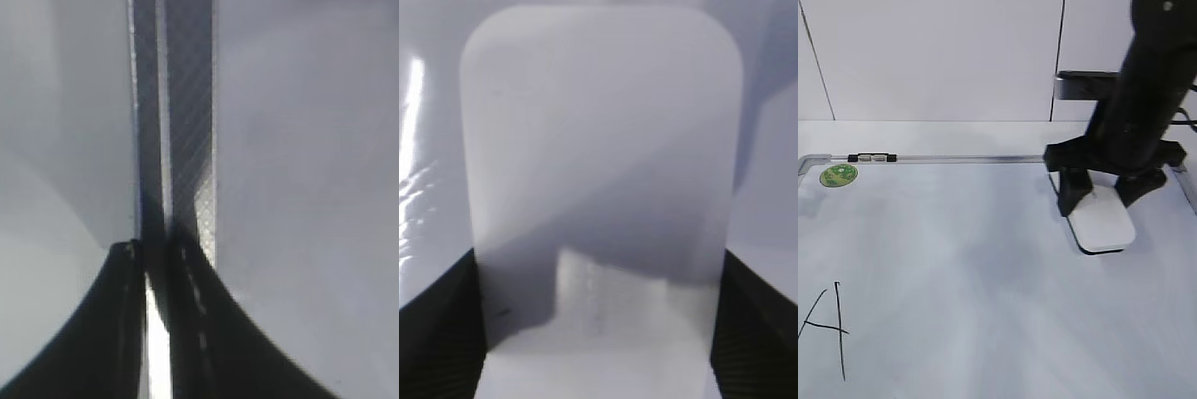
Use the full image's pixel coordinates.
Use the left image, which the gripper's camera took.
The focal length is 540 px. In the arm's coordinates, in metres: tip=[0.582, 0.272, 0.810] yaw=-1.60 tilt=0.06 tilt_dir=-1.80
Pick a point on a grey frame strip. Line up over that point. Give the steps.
Grey frame strip: at (184, 60)
Where the gripper would land: (158, 300)
Offset right in the image ≈ 0.003 m
Offset up in the image ≈ 0.054 m
Image right, in the arm's axes = (cos(yaw), sin(yaw)) = (cos(-1.60), sin(-1.60)) = (-0.029, -1.000)
Image up, in the arm's axes = (-sin(yaw), cos(yaw)) = (1.000, -0.029)
Move = offset right × image right + offset up × image up = 0.003 × (-0.029, -1.000) + 0.054 × (1.000, -0.029) = (0.054, -0.005) m
New position = tip + move = (0.582, 0.272) + (0.054, -0.005) = (0.636, 0.267) m
Length of the move = √(0.054² + (-0.005)²) = 0.054 m
Lined up before the move (within 0.02 m)? 0.054 ≥ 0.02, so no
